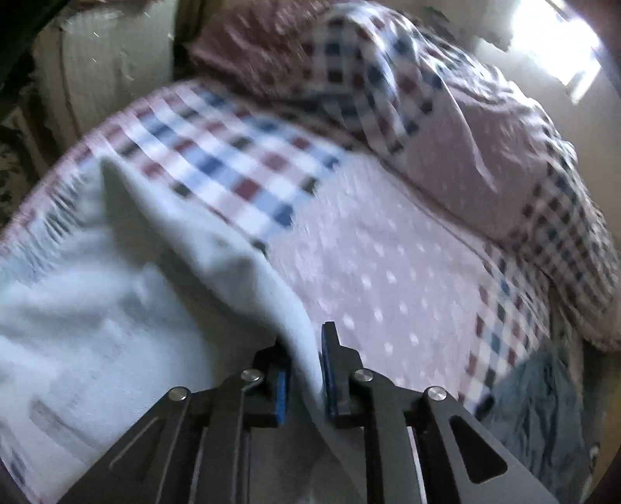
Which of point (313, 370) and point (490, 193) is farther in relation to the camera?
point (490, 193)

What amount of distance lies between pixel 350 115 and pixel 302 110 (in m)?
0.071

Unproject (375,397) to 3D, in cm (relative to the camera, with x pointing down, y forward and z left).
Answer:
(4.0, 6.6, -2.2)

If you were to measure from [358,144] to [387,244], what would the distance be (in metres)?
0.159

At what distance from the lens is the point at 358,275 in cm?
20.3

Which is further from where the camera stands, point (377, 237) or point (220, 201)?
point (377, 237)

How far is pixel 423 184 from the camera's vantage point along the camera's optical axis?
28.8 cm

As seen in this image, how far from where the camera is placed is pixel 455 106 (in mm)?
229

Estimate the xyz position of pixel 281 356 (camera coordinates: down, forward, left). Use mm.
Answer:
(36, 93, 10)

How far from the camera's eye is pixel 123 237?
5.58 inches

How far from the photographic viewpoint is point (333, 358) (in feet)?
0.297

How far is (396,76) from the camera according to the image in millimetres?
235

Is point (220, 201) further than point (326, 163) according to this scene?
No

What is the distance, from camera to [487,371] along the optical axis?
198 millimetres

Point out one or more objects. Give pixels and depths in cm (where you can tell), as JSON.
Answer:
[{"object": "white garment", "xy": [90, 311]}, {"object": "rumpled checked duvet", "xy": [486, 156], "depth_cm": 24.6}, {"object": "bright window", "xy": [555, 39]}, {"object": "blue-grey garment", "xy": [544, 419]}, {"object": "bed cover", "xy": [389, 272], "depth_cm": 21.4}]

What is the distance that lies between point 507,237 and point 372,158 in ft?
0.864

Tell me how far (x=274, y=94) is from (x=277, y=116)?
1.78 inches

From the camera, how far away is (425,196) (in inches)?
11.43
